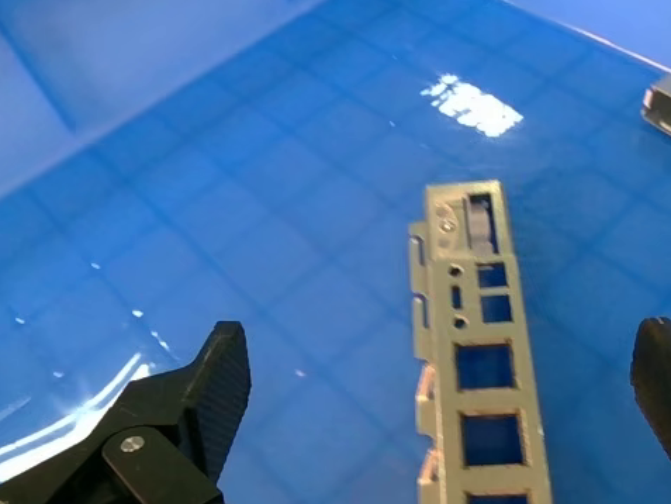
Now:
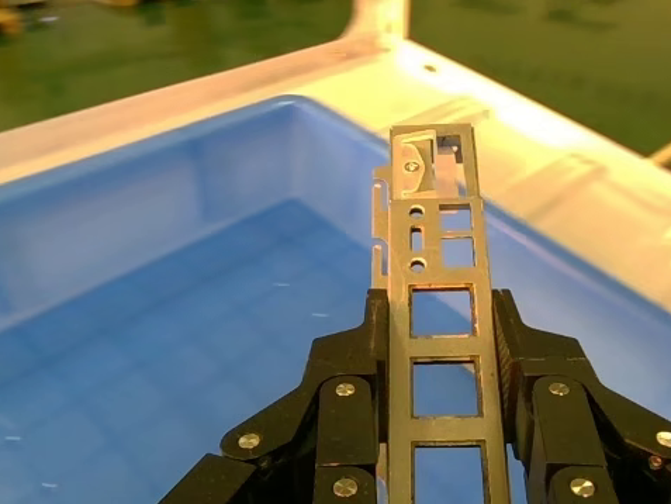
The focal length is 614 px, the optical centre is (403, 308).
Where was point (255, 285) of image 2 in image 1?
[360, 64]
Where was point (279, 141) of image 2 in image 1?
out of view
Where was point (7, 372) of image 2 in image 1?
[85, 196]
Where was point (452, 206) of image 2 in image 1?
moved
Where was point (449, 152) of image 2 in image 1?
moved
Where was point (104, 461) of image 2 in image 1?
[199, 285]
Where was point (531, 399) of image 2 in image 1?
on the gripper
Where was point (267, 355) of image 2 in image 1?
[384, 144]
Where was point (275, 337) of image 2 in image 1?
[391, 121]
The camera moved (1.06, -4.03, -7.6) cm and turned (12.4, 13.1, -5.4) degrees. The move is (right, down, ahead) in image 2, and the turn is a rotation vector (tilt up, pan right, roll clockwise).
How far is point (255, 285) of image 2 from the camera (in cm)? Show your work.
Match in image 1: (360, 64)
Lens distortion: small
With the camera's turn undone = (360, 64) rotated by (-12.4, -13.1, 5.4) degrees = (238, 192)
Disparity in y = 192 − 285 = -93 px
Pixels from centre = 192 − 308 = -116 px
Depth = (focal length × move down − pixels from centre × move ahead) ÷ disparity = (614 × (-4.03) − (-116) × (-7.6)) ÷ (-93) = (-2474.42 − 881.6) ÷ (-93) = -3356.02 ÷ (-93) = 36.1 cm
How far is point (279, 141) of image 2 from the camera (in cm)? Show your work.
Match in image 1: out of view, so can't triangulate
Depth by eye ≈ 40.2 cm
